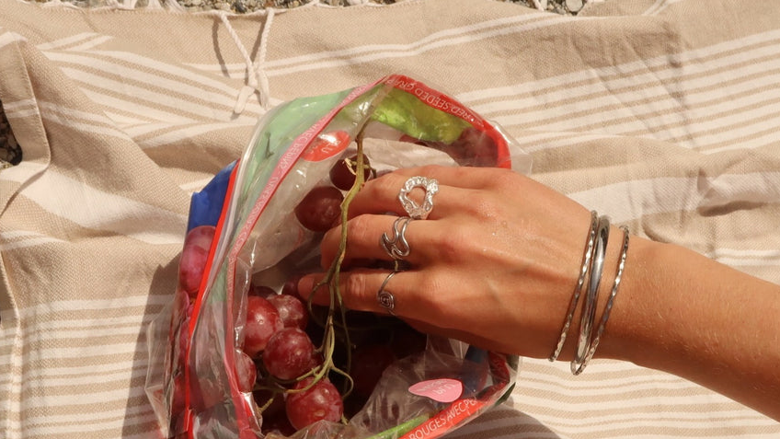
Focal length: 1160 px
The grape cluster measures 0.106 m across.
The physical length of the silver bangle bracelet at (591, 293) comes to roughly 0.066 m.
